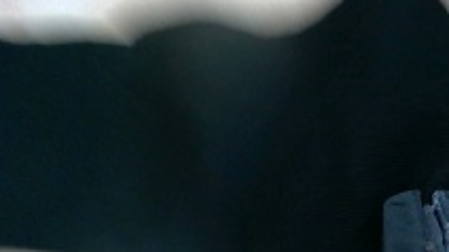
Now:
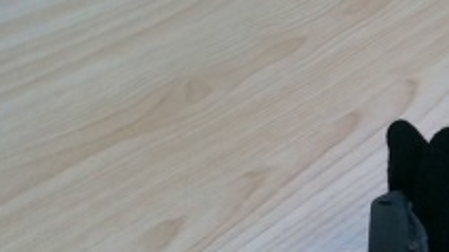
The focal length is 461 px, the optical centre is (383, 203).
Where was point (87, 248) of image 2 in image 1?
out of view
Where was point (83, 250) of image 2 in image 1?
out of view
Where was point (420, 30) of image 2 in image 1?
out of view
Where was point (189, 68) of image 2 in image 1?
out of view
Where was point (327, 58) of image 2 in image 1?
out of view
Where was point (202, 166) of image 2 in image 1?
out of view
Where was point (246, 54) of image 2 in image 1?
out of view
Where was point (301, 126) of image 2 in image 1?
out of view
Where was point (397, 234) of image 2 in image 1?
on the gripper
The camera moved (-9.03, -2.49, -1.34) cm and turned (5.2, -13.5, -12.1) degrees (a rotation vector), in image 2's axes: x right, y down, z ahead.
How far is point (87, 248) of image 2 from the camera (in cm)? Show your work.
Same point in image 1: out of view, so can't triangulate
Depth ~ 16.3 cm
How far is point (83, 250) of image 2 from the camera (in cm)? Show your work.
Same point in image 1: out of view, so can't triangulate
Depth ~ 16.2 cm
